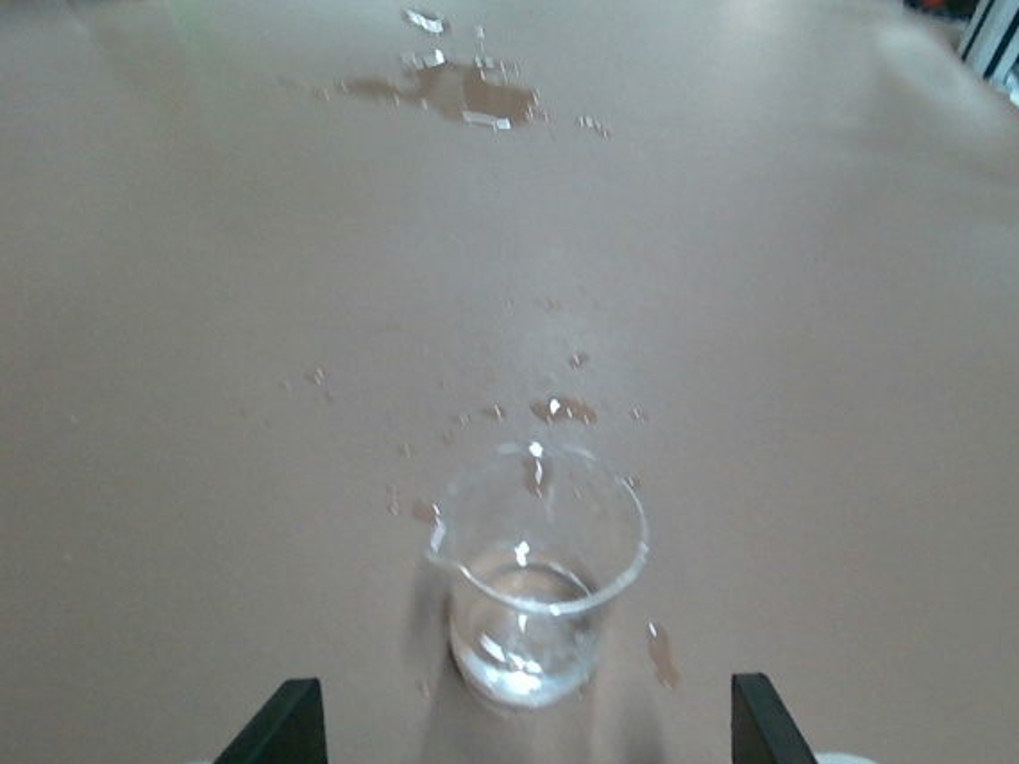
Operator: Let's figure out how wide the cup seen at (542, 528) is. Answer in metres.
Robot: Approximately 0.064 m
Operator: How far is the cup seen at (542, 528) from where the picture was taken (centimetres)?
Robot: Approximately 24.5 cm
